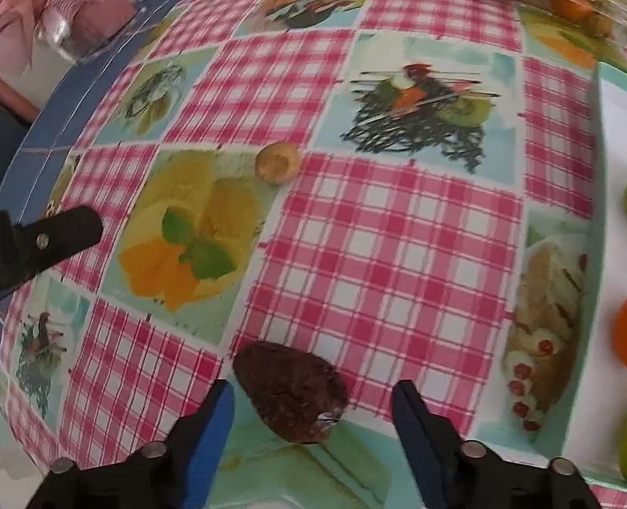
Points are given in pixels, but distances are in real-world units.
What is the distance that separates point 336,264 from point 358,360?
0.046 meters

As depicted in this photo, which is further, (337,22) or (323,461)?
(337,22)

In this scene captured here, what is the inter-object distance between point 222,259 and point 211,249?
0.011 metres

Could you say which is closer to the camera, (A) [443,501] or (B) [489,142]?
(A) [443,501]

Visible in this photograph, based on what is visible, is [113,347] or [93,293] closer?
[113,347]

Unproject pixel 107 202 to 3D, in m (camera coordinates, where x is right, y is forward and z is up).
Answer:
(-0.164, 0.225, 0.047)

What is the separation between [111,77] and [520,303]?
0.471 m

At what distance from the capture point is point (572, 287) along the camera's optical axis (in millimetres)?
121

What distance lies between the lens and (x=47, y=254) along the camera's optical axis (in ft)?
0.283

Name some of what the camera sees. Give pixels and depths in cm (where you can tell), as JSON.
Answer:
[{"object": "small tan fruit", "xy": [278, 161], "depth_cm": 16.3}, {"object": "white tray", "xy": [602, 113]}, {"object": "dark brown wrinkled fruit", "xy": [291, 398], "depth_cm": 11.1}]

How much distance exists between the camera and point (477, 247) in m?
0.140

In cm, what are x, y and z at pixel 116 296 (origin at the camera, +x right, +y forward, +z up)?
(-13.2, 19.0, -2.4)

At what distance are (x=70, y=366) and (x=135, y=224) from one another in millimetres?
119

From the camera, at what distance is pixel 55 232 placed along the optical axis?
3.66 inches

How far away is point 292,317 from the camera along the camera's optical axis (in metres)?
0.153

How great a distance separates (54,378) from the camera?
0.609 feet

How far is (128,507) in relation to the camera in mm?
44

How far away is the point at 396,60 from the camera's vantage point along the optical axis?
190 mm
